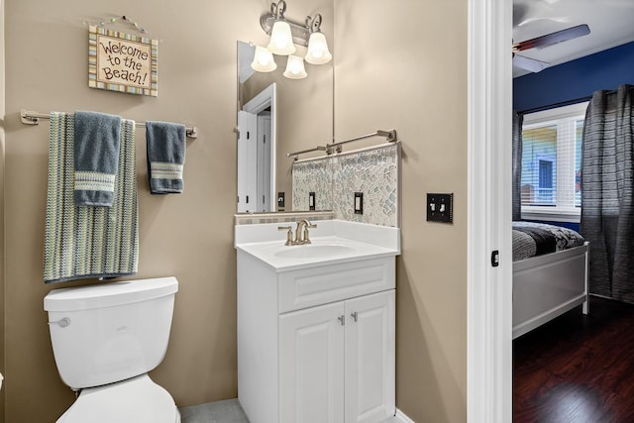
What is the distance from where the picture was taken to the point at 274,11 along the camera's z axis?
6.08 ft

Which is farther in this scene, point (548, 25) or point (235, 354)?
point (548, 25)

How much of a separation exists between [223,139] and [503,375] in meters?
1.61

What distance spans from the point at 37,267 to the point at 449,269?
5.66ft

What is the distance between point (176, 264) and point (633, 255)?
3995 mm

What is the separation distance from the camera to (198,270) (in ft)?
5.69

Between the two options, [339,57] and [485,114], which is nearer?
[485,114]

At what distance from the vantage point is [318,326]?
137 centimetres

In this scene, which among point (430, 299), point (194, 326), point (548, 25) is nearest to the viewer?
point (430, 299)

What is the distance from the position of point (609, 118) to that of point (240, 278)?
379 centimetres

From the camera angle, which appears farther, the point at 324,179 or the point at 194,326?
the point at 324,179

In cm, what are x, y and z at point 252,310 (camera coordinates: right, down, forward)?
(-30, 46, 158)

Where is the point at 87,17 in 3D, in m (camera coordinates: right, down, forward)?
(-1.01, -0.86, 1.51)

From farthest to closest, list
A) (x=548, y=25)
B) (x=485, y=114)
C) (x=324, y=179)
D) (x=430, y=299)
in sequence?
(x=548, y=25), (x=324, y=179), (x=430, y=299), (x=485, y=114)

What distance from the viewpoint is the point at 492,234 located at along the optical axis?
121cm

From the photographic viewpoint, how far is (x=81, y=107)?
151cm

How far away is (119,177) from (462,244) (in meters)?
1.46

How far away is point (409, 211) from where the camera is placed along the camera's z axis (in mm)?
1535

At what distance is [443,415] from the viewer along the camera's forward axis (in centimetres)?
138

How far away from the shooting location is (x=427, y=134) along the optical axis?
56.3 inches

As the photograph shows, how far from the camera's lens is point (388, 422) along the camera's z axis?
62.6 inches

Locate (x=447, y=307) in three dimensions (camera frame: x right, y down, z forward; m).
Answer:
(0.52, 0.39, 1.36)

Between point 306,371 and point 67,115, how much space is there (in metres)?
1.42
